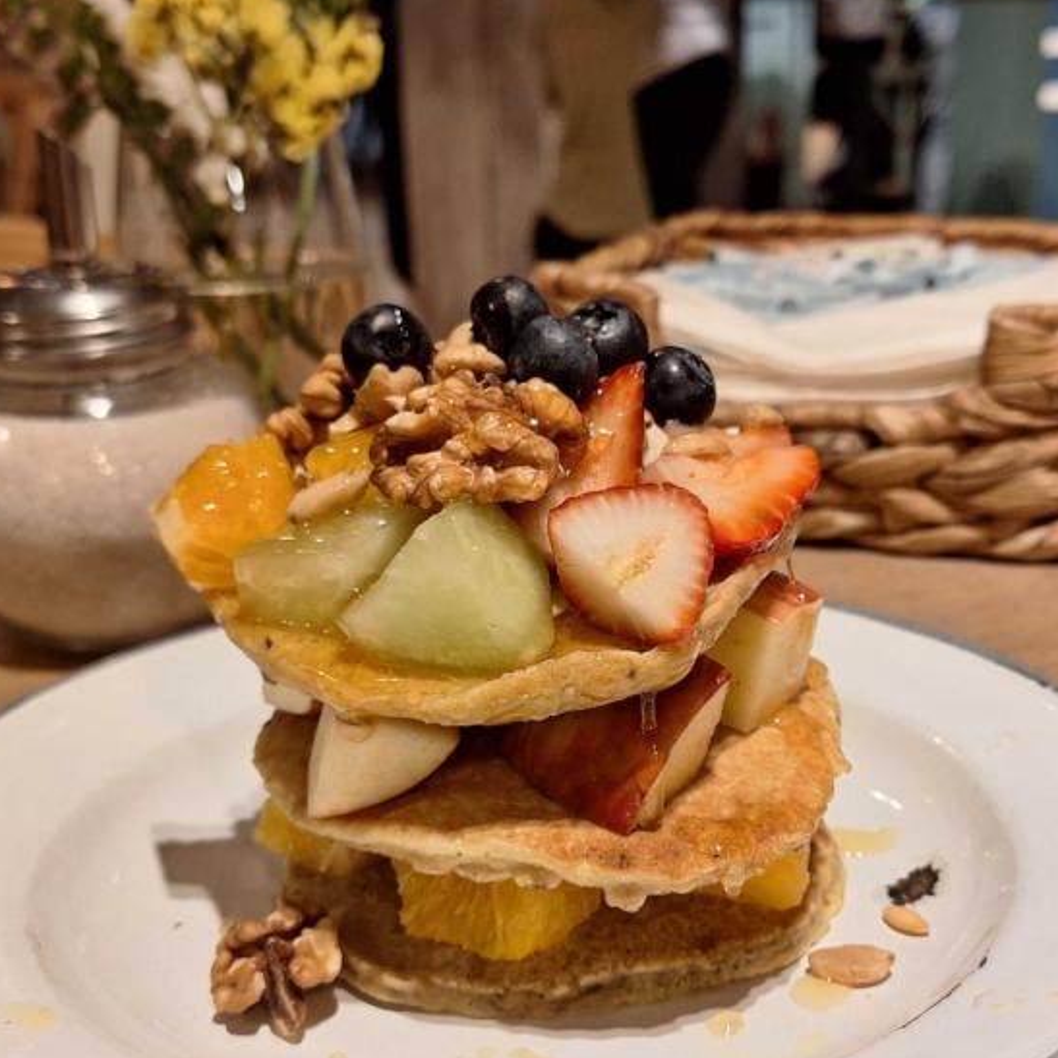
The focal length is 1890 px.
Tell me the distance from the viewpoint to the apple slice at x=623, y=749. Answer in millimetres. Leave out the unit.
362

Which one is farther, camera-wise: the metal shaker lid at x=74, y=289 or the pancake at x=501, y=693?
metal shaker lid

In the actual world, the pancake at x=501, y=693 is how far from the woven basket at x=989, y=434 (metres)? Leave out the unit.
0.265

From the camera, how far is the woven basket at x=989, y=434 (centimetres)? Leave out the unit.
56.6

